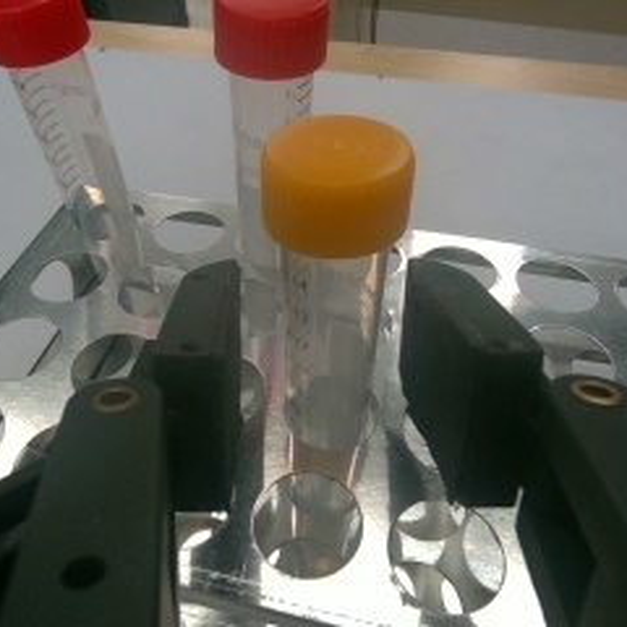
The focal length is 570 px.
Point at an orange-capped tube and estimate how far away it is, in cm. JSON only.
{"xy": [338, 158], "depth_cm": 6.7}
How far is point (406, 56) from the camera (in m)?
0.443
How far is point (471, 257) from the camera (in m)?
0.141
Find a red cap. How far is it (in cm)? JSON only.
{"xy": [267, 32], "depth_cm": 9.6}
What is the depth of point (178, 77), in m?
0.380
